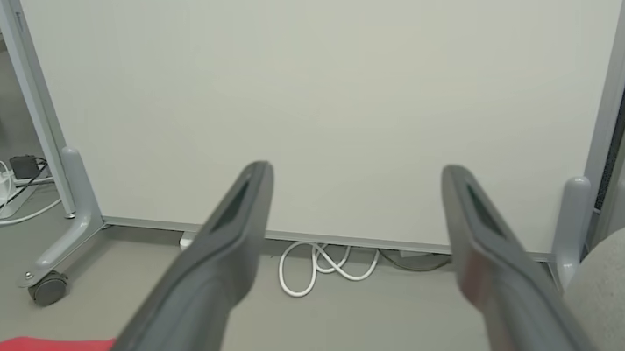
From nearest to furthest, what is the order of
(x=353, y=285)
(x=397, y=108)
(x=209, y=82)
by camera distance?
(x=397, y=108)
(x=209, y=82)
(x=353, y=285)

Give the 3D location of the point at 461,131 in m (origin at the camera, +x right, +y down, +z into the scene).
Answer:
(0.237, -0.070, 0.658)

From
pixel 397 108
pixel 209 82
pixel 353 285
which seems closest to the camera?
pixel 397 108

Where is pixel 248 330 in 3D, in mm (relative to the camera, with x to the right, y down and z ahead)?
(-109, 266, 757)

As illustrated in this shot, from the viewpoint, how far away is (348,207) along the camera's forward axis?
78.9 cm

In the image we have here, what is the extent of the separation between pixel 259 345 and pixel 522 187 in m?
0.51

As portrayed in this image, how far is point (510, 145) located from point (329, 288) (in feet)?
1.39

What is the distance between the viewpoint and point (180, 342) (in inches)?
2.54

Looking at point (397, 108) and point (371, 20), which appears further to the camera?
point (397, 108)

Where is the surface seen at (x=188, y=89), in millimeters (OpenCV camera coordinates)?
(-212, -148, 754)

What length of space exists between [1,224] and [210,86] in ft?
2.50

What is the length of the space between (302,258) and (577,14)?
2.167 feet

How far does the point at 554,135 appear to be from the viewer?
62.1cm

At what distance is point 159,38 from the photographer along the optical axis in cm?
71.9

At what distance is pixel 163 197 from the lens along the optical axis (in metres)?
0.90

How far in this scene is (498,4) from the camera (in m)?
0.55

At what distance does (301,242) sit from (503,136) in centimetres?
48.6

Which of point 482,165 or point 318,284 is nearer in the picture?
point 482,165

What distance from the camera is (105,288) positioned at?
34.70 inches

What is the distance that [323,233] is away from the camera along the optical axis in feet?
2.73

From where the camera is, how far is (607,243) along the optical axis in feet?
1.35

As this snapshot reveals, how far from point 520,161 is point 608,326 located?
36.0 cm
